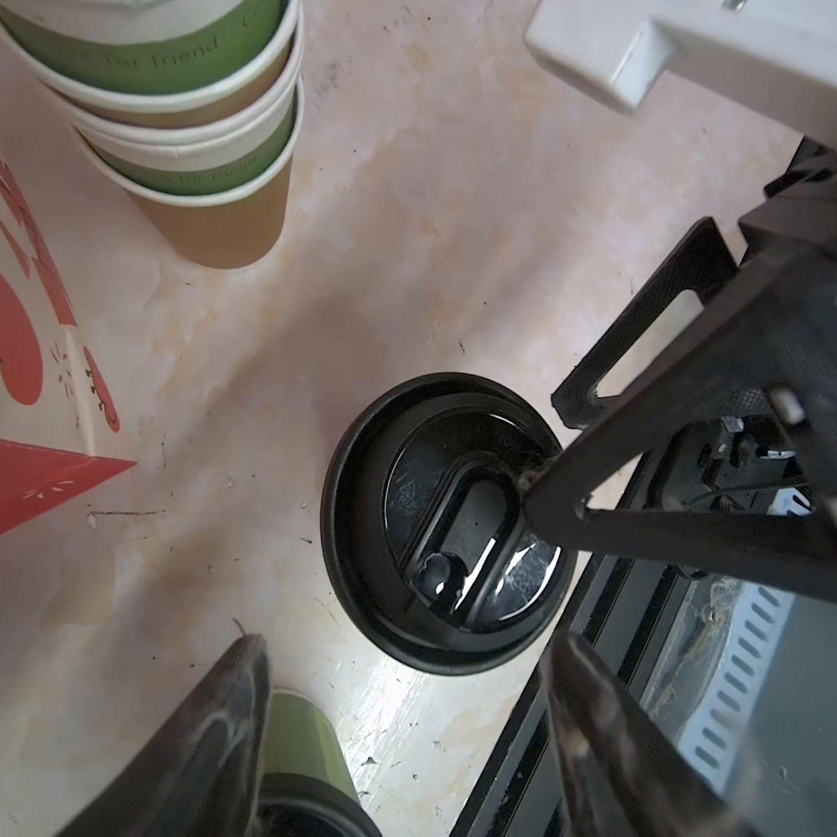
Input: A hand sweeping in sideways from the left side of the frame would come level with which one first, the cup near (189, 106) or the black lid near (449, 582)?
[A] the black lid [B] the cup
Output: B
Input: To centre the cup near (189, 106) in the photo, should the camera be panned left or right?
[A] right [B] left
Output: B
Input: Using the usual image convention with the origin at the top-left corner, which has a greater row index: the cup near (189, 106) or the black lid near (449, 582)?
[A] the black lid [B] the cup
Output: A
